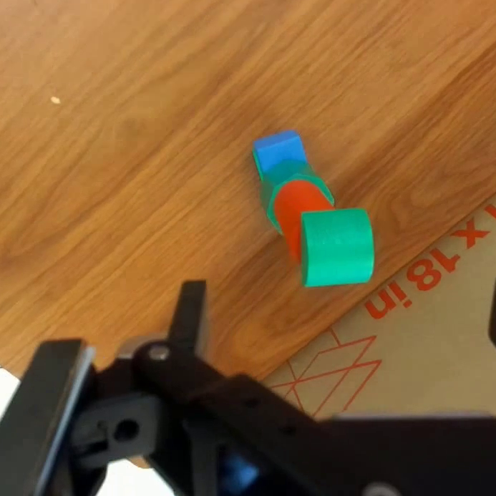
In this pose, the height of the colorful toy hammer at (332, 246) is 0.17 m.
